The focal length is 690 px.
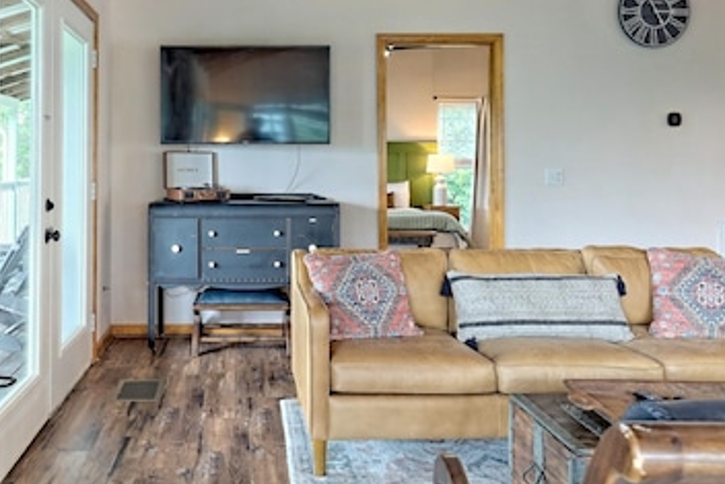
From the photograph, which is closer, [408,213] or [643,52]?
[643,52]

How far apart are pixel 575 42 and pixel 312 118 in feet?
6.55

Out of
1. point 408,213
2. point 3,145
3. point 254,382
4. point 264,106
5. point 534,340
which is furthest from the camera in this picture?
point 408,213

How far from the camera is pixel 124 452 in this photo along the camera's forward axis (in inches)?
114

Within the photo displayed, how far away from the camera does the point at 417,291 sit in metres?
3.36

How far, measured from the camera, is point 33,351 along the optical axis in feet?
9.81

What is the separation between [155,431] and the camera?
313 cm

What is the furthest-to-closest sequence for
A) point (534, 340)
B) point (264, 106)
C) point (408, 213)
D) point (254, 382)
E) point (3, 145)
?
point (408, 213)
point (264, 106)
point (254, 382)
point (534, 340)
point (3, 145)

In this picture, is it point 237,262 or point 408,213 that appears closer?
point 237,262

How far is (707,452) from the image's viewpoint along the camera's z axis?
0.75 meters

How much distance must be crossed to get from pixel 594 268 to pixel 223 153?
8.34 feet

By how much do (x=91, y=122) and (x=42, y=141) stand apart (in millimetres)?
1113

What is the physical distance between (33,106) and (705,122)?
181 inches

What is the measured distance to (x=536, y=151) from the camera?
5.14m

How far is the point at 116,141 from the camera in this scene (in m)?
4.66

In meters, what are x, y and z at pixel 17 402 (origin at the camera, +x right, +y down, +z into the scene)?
(-1.41, 0.66, 2.74)

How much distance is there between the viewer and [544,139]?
16.9 feet

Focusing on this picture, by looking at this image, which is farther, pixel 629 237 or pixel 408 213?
pixel 408 213

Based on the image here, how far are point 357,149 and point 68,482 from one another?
9.94 ft

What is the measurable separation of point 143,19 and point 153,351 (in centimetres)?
229

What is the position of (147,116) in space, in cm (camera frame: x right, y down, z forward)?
(-152, -89, 468)

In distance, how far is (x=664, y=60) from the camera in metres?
5.23

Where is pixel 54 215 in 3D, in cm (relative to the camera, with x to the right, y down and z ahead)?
(-152, -13, 325)
